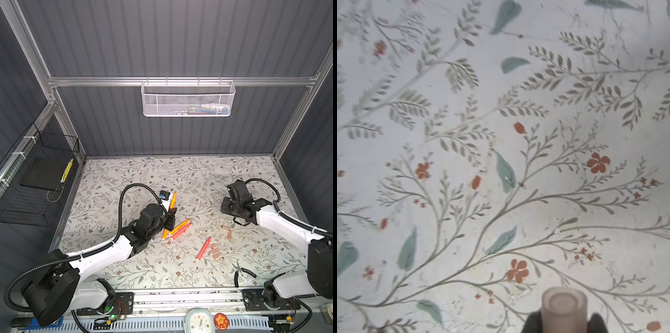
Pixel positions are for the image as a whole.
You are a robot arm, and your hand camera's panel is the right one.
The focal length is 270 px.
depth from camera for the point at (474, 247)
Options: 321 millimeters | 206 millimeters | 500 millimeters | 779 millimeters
206 millimeters
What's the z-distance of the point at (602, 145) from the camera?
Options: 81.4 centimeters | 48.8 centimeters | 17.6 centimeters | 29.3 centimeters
17.6 centimeters
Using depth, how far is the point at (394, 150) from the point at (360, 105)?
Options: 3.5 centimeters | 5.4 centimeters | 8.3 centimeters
5.4 centimeters
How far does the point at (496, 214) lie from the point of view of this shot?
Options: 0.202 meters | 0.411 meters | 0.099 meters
0.202 meters
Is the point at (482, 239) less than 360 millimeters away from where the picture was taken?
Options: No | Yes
Yes
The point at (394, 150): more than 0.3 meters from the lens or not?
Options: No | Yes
No
